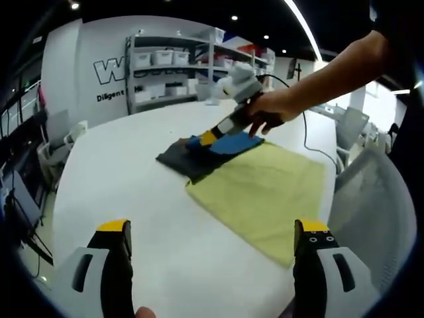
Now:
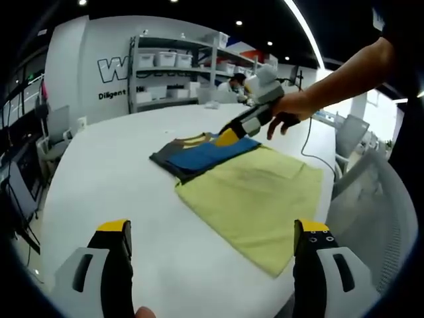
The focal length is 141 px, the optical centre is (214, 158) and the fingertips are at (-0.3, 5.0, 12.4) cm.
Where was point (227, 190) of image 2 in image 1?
[237, 187]
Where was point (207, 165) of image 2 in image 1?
[214, 164]
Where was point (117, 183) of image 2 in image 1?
[125, 187]
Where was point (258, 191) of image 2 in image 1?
[265, 187]
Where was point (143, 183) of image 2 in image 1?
[152, 185]
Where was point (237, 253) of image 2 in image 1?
[250, 248]
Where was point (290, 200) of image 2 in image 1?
[295, 195]
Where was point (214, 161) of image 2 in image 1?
[222, 159]
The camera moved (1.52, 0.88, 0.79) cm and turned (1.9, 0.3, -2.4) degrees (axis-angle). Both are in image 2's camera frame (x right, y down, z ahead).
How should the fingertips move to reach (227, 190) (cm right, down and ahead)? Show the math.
Match in image 1: (237, 187)
Lens distortion: small
Without the rotation = (237, 187) rotated by (-1.9, -0.3, 2.4) degrees = (235, 193)
Disparity in x = 235 - 227 = 8 px, too small to triangulate
Depth ≈ 27.5 cm
Right of the camera = (x - centre x) * depth / focal length = (227 - 214) * 27.5 / 141 = 2.5 cm
Down from the camera = (y - centre y) * depth / focal length = (190 - 158) * 27.5 / 141 = 6.2 cm
Offset = (right, down, depth) - fingertips = (2.5, 6.2, 27.5) - (-0.3, 5.0, 12.4) = (2.8, 1.2, 15.1) cm
Between the fingers? no
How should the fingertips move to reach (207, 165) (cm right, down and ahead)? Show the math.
Match in image 1: (214, 164)
Lens distortion: small
Without the rotation = (214, 164) rotated by (-1.9, -0.3, 2.4) degrees = (213, 169)
Disparity in x = 213 - 207 = 6 px, too small to triangulate
Depth ≈ 33.8 cm
Right of the camera ≈ -1.8 cm
Down from the camera ≈ 1.8 cm
Offset = (right, down, depth) - fingertips = (-1.8, 1.8, 33.8) - (-0.3, 5.0, 12.4) = (-1.5, -3.2, 21.4) cm
Between the fingers? no
